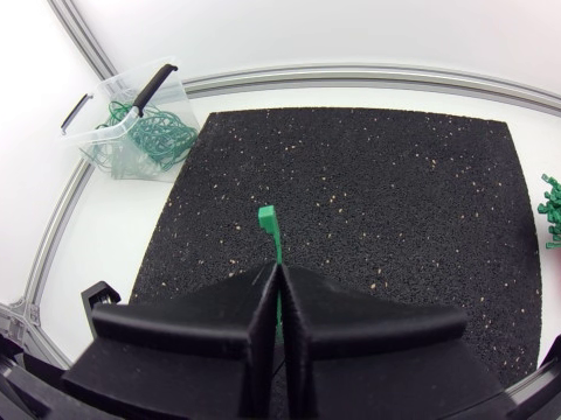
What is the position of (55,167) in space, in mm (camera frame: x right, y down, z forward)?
(-589, -102, 503)

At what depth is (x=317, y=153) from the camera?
0.41m

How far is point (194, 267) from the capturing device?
362 millimetres

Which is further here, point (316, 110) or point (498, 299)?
point (316, 110)

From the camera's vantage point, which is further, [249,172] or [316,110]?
[316,110]

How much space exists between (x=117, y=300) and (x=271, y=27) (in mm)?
534

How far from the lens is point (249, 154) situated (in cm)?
44.0

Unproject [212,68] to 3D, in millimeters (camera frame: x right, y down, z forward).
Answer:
(-169, -346, 570)

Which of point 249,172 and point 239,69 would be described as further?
point 239,69

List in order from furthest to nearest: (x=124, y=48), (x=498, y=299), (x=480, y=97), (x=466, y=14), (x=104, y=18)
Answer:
1. (x=124, y=48)
2. (x=104, y=18)
3. (x=480, y=97)
4. (x=466, y=14)
5. (x=498, y=299)

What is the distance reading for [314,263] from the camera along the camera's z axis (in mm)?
324

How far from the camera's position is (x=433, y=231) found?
0.30 m

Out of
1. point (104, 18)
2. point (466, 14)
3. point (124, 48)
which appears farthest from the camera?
point (124, 48)

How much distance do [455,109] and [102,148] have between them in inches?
26.08

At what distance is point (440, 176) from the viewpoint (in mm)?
333

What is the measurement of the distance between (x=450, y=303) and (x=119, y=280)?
1.649 ft

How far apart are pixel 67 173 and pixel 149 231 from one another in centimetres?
38.4

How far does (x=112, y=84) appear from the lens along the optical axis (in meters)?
0.46

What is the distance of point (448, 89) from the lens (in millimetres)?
414

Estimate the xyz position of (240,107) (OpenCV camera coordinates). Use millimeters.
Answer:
(-87, -218, 535)

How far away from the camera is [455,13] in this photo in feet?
0.99

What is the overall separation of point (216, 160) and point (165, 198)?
4.75 inches

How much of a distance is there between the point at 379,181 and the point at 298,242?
142mm
